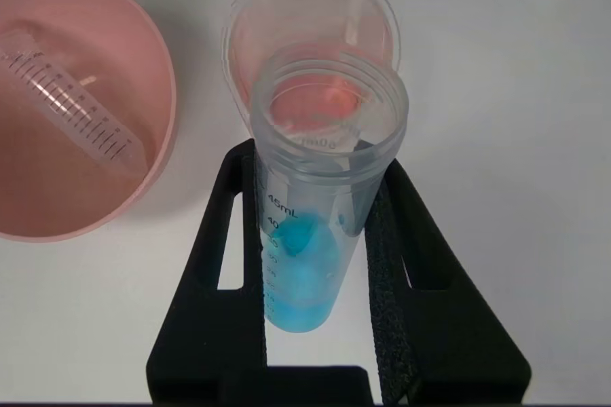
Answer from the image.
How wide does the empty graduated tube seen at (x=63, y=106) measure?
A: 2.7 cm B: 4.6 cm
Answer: A: 2.7 cm
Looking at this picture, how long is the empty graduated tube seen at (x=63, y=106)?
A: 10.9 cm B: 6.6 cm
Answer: A: 10.9 cm
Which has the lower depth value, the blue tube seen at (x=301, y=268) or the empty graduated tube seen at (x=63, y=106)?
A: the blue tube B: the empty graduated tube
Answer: A: the blue tube
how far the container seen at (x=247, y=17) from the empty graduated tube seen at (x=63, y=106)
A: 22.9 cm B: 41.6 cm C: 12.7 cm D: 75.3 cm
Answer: C: 12.7 cm
